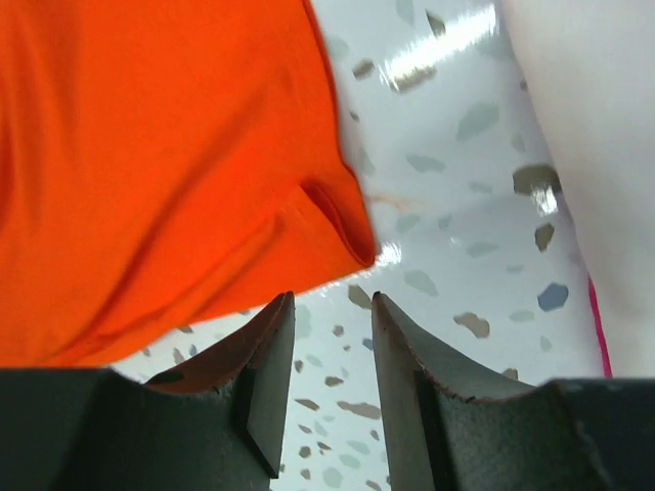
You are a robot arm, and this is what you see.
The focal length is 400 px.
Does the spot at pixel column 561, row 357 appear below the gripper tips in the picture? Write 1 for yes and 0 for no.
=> 1
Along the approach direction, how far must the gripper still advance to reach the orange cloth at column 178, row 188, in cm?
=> 10.4 cm
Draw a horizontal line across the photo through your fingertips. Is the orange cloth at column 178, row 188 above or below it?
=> above
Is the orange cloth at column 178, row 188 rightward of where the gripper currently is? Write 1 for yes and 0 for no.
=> 0
